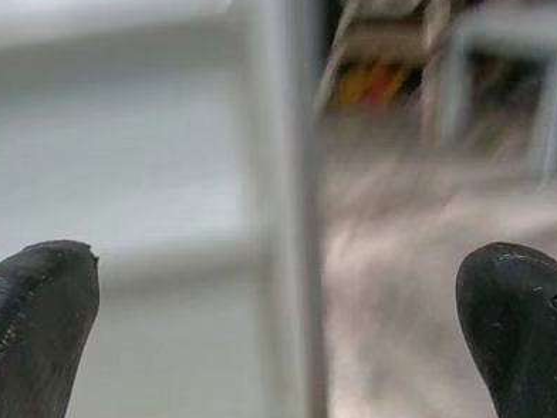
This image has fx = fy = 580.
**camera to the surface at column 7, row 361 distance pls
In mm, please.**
64

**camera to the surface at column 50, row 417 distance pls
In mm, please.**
78

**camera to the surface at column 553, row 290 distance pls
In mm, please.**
80

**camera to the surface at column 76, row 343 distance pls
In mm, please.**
86

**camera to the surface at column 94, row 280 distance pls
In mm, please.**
101

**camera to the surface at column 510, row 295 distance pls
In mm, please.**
88

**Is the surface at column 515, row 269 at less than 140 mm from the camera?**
yes

